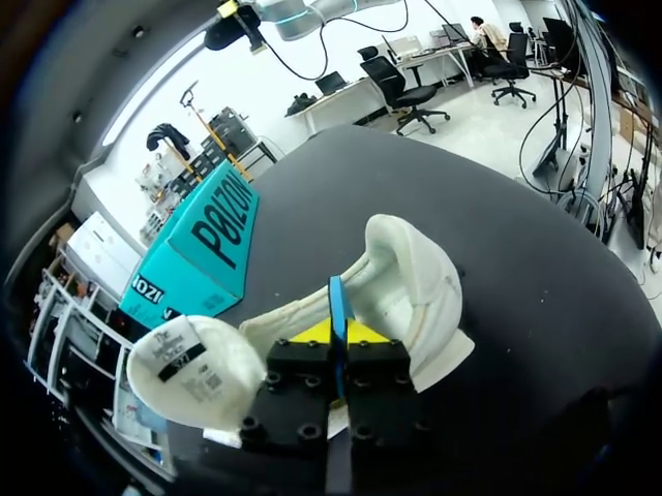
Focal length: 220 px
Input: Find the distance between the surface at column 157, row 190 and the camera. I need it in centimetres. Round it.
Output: 239 centimetres, roughly.
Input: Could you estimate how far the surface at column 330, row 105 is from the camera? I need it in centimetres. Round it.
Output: Roughly 264 centimetres from the viewpoint.
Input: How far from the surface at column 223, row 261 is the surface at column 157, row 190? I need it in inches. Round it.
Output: About 131 inches apart.
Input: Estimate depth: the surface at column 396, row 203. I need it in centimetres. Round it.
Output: That's 29 centimetres.
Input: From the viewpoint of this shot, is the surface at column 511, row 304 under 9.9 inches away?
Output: yes
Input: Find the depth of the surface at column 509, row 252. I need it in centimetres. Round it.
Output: I'd estimate 16 centimetres.
